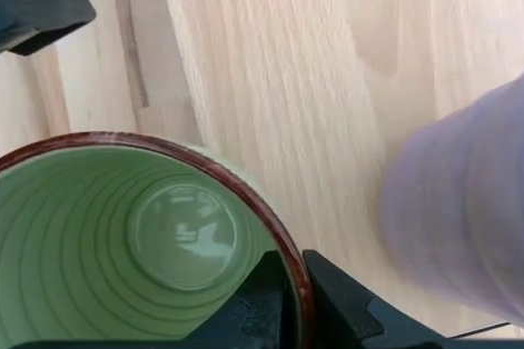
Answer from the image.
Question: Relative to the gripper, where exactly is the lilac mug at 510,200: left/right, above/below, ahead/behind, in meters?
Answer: 0.054 m to the right, 0.023 m up, 0.009 m back

